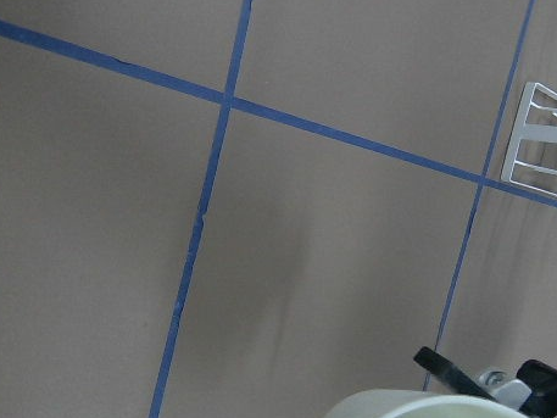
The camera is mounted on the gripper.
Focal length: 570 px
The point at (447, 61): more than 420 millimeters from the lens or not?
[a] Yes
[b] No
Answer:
a
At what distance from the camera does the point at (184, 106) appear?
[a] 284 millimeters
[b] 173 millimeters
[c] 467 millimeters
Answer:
c
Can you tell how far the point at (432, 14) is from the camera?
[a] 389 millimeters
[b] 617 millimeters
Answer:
b
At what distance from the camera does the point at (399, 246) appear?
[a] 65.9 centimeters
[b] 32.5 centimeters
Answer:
a
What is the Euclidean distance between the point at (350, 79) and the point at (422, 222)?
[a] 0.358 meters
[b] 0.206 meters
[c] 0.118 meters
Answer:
b
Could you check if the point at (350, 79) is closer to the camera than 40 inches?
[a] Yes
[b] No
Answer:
a
